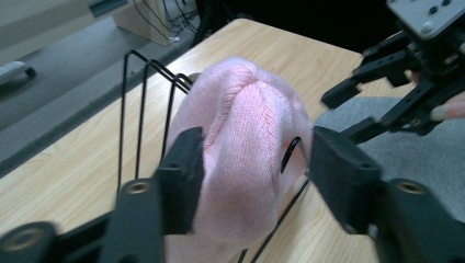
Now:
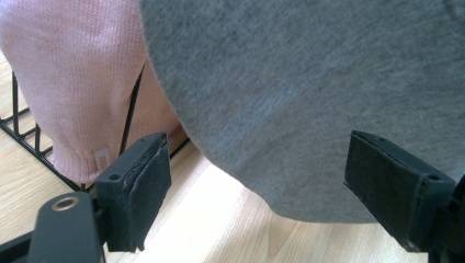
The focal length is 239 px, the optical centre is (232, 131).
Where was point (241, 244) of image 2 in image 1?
out of view
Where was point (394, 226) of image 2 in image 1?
on the gripper
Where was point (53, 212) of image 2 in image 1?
on the gripper
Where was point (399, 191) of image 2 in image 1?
on the gripper
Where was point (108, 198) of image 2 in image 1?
on the gripper
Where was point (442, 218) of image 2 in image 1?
on the gripper
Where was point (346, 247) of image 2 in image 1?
out of view
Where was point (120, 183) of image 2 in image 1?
on the gripper
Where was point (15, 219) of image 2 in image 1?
out of view
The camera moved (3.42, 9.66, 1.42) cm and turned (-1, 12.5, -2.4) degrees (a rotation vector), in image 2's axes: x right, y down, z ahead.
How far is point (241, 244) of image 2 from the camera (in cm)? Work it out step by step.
Match in image 1: out of view, so can't triangulate
Depth ≈ 20.4 cm
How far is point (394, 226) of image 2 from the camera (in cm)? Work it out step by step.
Match in image 1: it moves with the camera, so can't triangulate
Depth ≈ 7.0 cm
